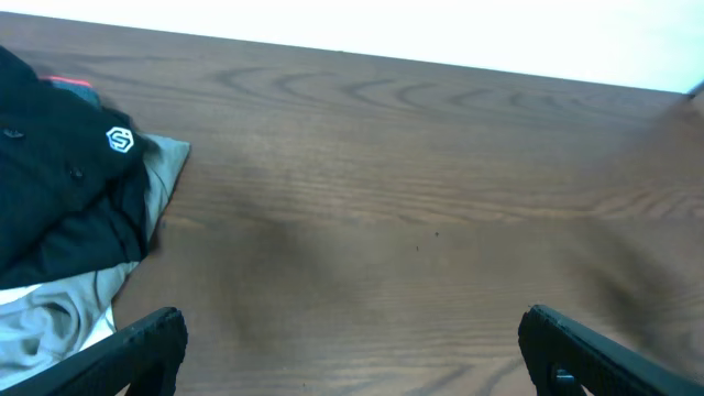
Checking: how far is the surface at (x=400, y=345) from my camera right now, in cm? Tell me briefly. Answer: Around 39.2cm.
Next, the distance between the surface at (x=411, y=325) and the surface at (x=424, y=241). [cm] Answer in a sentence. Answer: I get 11.1cm.
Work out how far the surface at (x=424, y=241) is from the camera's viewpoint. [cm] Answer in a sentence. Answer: I'd say 47.0cm.
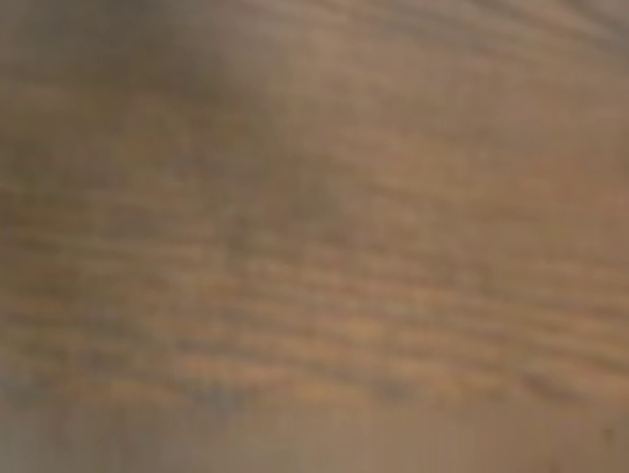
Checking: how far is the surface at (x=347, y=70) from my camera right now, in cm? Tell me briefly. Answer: Around 43.6cm.
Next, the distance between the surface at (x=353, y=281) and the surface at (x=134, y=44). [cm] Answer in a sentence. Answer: I get 15.5cm.
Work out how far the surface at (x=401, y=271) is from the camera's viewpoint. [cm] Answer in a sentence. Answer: I'd say 41.2cm.
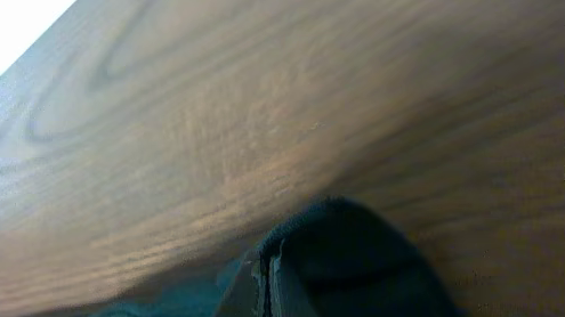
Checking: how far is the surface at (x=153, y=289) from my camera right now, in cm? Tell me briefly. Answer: Around 19.4cm.
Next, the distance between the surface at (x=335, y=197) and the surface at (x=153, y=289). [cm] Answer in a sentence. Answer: I get 11.3cm.
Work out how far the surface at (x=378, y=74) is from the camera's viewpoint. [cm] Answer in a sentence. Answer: I'd say 14.5cm.
